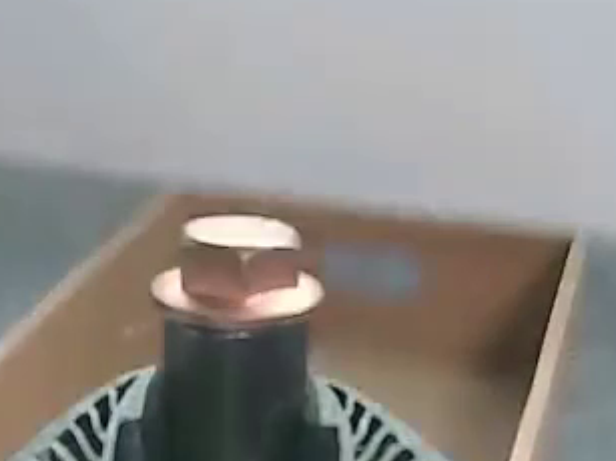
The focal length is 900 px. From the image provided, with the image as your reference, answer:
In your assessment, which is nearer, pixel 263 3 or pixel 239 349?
pixel 239 349

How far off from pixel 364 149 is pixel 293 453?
0.42 metres

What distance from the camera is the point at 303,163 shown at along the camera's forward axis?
21.73 inches

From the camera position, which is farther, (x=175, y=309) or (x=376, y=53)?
(x=376, y=53)

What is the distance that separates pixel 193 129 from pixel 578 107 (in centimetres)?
23.7

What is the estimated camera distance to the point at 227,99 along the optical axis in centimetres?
55.1

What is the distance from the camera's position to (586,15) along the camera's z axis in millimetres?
446

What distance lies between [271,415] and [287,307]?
14 mm

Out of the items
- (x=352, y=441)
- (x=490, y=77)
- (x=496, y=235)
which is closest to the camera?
(x=352, y=441)

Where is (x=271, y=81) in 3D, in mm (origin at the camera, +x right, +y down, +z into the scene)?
(-21, -88, 533)

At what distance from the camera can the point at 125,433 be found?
0.379ft

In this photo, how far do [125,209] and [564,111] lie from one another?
0.894 ft

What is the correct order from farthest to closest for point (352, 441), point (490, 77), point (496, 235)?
point (490, 77) → point (496, 235) → point (352, 441)

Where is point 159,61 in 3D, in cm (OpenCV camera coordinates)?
(-9.1, -10.4, 55.7)

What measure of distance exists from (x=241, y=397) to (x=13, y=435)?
0.796 feet

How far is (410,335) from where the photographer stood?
1.371ft

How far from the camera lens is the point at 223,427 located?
0.376 ft

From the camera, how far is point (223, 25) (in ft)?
1.73

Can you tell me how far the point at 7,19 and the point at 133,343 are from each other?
28.9 cm

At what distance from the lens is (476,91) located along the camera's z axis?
48.7 cm

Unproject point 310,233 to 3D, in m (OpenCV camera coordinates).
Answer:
(0.001, 0.001, 0.416)

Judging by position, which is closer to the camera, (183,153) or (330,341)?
(330,341)

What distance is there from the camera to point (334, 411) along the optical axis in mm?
118
